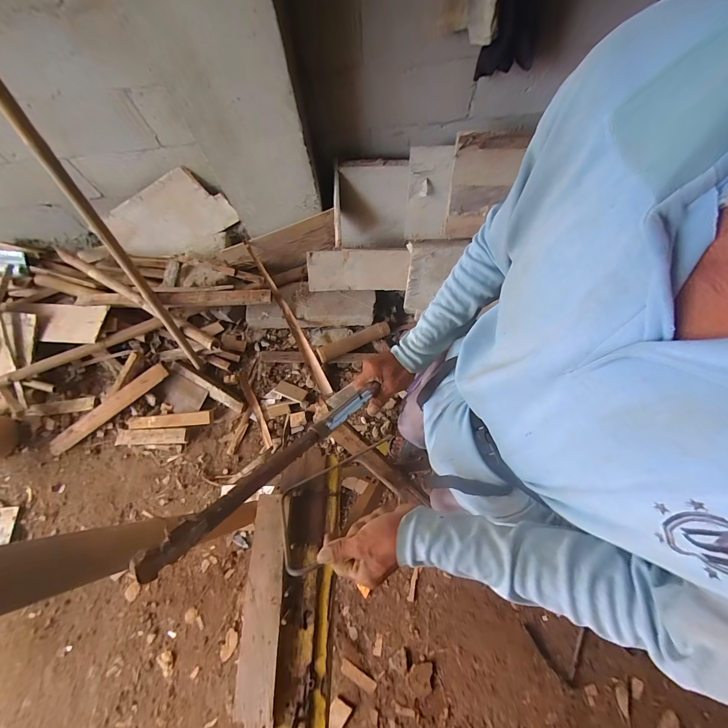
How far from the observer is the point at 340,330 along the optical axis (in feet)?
5.15

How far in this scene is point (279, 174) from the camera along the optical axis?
1172mm

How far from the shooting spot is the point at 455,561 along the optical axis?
0.34 metres

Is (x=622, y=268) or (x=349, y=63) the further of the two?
(x=349, y=63)

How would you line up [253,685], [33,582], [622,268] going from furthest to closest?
[253,685], [33,582], [622,268]

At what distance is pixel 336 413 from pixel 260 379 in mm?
1118

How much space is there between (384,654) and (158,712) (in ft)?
2.69

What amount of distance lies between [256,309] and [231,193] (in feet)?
1.53

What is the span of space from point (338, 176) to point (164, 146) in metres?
0.66

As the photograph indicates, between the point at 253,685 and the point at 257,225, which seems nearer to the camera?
the point at 253,685

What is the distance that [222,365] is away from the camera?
4.854ft

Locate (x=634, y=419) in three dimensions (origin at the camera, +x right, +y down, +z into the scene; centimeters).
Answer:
(16.3, 3.3, 19.4)

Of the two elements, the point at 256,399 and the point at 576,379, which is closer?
the point at 576,379

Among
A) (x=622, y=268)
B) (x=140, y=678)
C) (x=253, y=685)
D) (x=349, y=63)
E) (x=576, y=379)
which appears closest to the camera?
(x=622, y=268)

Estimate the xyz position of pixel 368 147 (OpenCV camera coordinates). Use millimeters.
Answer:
(20, -862, 1280)

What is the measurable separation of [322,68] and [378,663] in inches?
74.42

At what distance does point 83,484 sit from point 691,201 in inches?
75.67

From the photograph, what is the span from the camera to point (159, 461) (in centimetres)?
139.8

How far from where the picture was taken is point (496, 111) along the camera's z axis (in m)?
1.21

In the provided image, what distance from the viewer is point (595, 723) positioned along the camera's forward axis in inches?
42.49

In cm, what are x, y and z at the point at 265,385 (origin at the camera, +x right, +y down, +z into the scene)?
(-45.8, 9.8, 149.1)

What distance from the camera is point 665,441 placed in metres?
0.18

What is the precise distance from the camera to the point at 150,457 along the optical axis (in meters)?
1.40
